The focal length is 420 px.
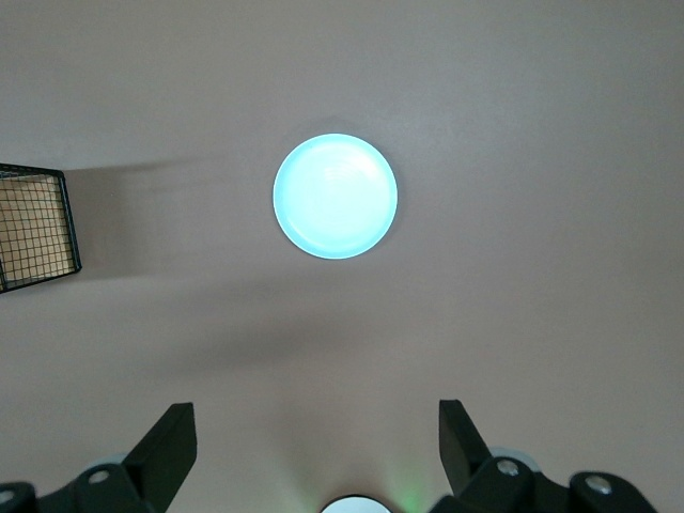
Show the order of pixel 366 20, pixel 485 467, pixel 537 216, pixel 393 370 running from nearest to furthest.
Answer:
1. pixel 485 467
2. pixel 366 20
3. pixel 537 216
4. pixel 393 370

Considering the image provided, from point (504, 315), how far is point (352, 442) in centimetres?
32.7

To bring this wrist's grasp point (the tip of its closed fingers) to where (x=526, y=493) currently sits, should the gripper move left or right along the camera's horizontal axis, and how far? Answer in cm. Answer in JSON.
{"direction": "right", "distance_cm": 5.3}

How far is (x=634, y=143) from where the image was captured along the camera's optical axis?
609 mm

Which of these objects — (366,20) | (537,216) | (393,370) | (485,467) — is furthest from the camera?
(393,370)

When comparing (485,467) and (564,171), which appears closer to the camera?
(485,467)

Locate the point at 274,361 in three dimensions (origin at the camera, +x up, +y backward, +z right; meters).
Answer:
(-0.168, -0.669, -0.114)

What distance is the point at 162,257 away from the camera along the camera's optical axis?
644 mm

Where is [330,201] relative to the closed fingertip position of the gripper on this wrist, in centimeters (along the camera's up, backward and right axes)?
(14.5, -46.0, -1.0)

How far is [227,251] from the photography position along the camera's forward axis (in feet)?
2.108

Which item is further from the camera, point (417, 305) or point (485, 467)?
point (417, 305)

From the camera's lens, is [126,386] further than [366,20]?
Yes

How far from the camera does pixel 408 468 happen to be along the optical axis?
0.696 m

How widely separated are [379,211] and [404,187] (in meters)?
0.052

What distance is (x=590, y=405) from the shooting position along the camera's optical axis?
675 millimetres

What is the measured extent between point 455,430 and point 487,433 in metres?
0.642

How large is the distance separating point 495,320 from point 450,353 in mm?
88

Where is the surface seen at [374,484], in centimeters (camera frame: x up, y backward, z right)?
(-38.7, -70.2, 5.1)

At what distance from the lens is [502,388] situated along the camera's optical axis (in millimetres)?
672

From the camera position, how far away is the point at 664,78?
0.593m

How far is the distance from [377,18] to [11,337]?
0.759m

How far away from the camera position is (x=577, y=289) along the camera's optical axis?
0.645 meters

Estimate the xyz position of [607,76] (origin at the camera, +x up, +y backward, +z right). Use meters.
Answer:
(0.264, -0.594, 0.382)

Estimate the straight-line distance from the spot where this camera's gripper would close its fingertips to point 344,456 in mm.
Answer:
597

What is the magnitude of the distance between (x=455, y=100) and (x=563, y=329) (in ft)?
1.296

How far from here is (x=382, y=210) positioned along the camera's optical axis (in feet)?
2.031

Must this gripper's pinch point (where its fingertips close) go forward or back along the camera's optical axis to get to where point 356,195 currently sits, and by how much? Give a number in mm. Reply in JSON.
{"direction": "forward", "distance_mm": 458}
